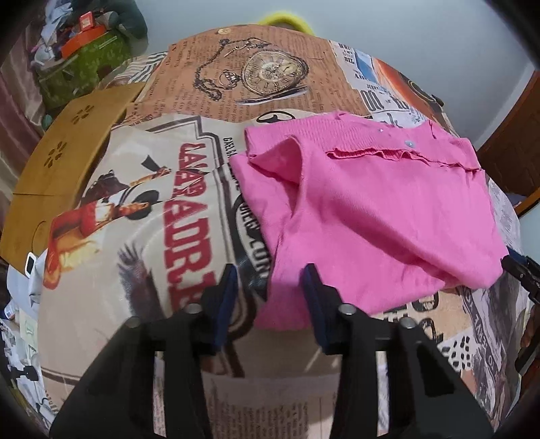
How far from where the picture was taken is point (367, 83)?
343 millimetres

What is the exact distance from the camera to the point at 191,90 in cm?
29.7

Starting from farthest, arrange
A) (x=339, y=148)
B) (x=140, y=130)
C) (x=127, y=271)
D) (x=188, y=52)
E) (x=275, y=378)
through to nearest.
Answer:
1. (x=188, y=52)
2. (x=140, y=130)
3. (x=339, y=148)
4. (x=127, y=271)
5. (x=275, y=378)

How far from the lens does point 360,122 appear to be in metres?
0.230

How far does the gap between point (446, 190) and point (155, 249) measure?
0.283 meters

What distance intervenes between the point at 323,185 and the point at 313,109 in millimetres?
216

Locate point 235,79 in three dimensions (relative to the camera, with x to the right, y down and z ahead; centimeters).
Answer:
(-7.0, -27.2, 33.9)

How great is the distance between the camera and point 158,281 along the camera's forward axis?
0.430 ft

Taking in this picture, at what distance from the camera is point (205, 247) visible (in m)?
0.144

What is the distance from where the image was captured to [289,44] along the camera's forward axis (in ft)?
1.208

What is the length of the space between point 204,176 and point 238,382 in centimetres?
18.9

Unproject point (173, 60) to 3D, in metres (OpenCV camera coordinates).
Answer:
(-0.225, -0.364, 0.337)

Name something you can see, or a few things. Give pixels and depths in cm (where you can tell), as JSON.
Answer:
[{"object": "printed bedspread", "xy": [141, 209], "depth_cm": 15.7}, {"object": "wooden folding table", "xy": [68, 152]}, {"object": "small pink knit garment", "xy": [371, 209], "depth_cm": 12.8}]

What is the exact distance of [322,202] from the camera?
0.138m

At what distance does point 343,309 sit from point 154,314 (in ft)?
0.417

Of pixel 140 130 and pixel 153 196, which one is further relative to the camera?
pixel 140 130

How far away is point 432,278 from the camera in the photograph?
0.122 meters

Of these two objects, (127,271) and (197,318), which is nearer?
(197,318)
